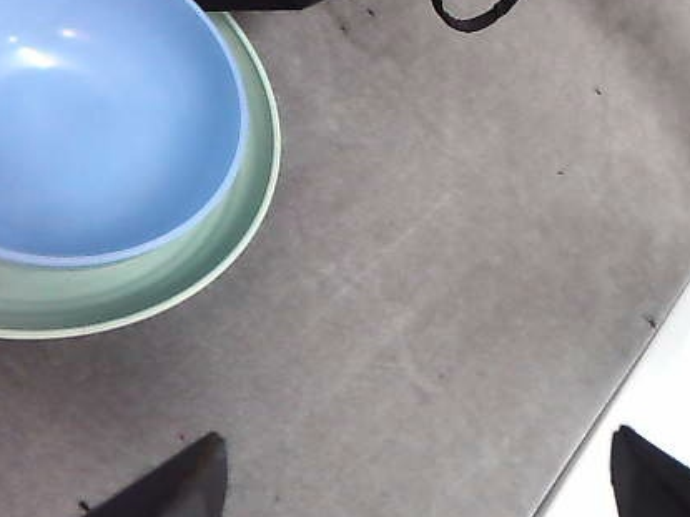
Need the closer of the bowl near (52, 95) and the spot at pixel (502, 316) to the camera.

the bowl near (52, 95)

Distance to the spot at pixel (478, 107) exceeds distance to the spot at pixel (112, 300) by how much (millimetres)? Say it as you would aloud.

one hundred fifty-three millimetres

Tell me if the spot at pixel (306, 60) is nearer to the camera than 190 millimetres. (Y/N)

N

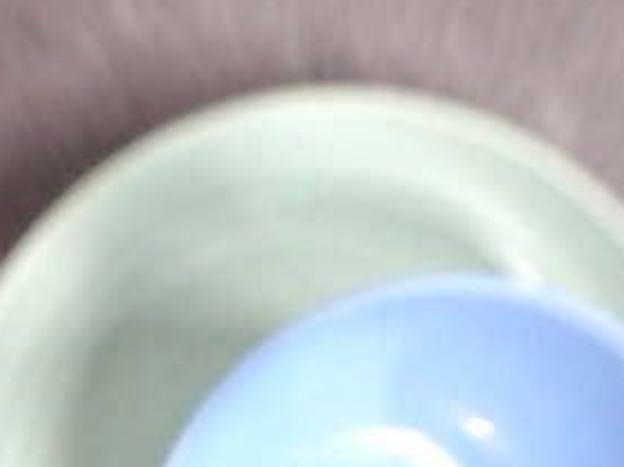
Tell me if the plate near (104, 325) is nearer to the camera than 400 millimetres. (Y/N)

Y

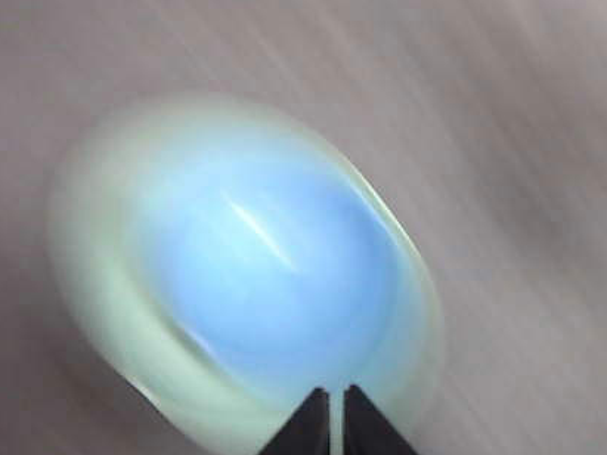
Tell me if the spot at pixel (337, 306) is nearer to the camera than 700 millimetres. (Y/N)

Y

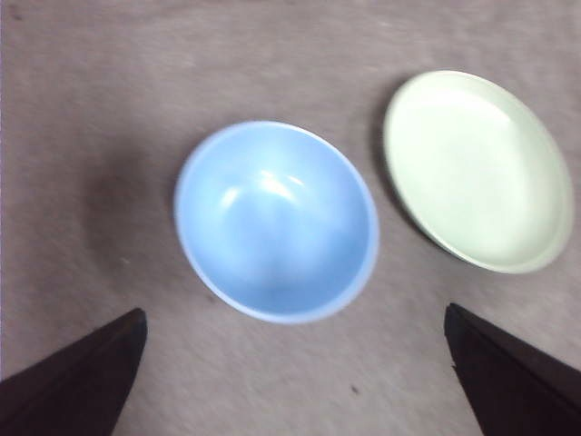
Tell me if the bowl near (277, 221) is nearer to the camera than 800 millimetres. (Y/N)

Y

